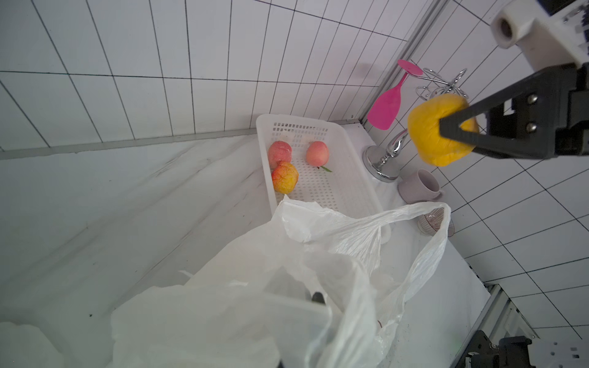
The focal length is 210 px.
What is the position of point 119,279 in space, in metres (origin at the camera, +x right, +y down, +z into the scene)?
(-0.290, 0.139, 0.323)

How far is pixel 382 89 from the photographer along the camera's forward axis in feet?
2.637

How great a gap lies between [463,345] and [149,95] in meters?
0.883

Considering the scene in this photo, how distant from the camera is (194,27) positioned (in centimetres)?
38.5

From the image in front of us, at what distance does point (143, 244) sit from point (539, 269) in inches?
36.80

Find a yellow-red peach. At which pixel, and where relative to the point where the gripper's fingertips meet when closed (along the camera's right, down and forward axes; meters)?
(285,178), offset (-0.044, -0.065, 0.387)

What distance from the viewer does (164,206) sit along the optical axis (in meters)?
0.405

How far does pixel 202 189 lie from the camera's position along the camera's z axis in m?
0.452

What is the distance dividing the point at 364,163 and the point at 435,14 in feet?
1.519

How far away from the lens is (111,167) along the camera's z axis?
0.408 meters

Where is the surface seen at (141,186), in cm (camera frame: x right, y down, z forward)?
(-32.4, 0.3, 41.0)

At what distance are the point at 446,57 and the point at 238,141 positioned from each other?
669mm

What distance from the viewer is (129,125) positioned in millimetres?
459

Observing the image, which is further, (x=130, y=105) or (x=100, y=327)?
(x=130, y=105)

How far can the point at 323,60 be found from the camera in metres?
0.584

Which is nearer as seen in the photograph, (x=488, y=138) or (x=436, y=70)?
(x=488, y=138)

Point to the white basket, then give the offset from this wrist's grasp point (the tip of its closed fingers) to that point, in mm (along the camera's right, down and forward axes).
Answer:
[300,119], offset (-12, -216, 464)

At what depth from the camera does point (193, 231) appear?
1.312 ft

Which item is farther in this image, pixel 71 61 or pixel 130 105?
pixel 130 105
